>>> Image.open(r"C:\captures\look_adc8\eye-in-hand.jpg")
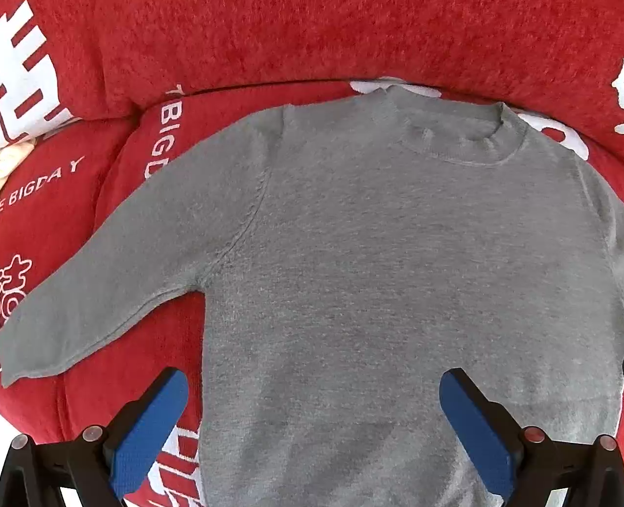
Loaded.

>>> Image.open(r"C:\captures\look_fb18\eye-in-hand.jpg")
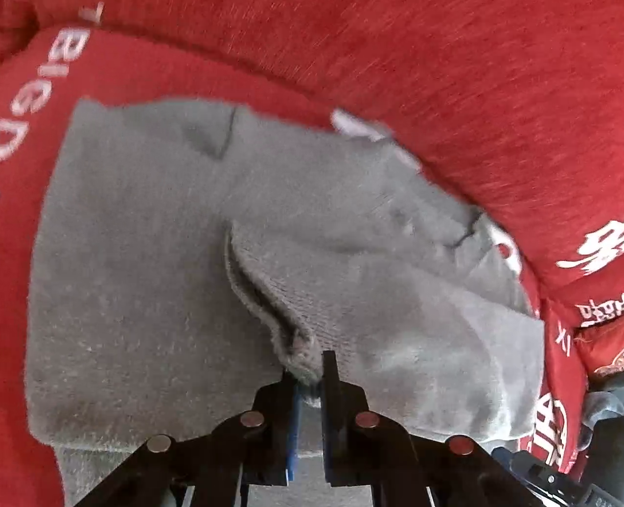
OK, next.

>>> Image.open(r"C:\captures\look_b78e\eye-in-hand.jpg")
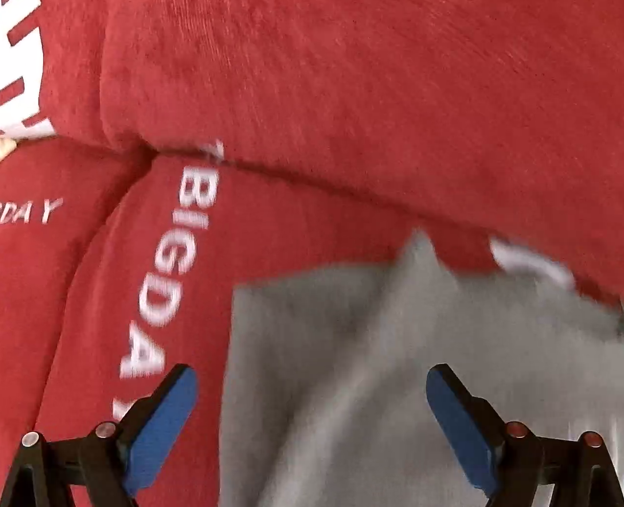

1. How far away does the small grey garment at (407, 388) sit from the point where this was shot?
0.143 metres
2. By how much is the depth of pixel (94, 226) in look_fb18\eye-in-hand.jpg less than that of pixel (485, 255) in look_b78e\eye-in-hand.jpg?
0.075 metres
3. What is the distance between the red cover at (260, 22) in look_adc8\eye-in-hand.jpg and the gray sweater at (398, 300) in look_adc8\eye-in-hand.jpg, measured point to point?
0.258 metres
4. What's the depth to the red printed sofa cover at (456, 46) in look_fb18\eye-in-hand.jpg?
0.124 metres
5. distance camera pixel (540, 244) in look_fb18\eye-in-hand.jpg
0.286 metres
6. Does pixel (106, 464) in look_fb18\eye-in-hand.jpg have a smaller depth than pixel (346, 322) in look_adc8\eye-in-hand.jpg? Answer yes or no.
Yes
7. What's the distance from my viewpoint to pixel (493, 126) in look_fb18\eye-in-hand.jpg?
0.168 metres
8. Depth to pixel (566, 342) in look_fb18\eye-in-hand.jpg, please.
0.450 metres
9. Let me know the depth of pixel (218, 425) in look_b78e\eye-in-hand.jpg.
0.141 metres
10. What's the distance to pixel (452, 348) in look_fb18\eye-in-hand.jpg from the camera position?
0.198 metres
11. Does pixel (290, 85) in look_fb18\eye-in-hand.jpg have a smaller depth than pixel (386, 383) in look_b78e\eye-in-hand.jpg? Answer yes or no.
No
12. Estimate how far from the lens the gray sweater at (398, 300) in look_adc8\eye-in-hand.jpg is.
0.207 metres
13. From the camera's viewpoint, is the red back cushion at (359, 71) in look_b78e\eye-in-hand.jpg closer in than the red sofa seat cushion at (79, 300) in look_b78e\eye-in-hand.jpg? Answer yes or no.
Yes
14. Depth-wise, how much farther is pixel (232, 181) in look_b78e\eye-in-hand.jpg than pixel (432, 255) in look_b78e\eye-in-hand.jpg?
0.050 metres
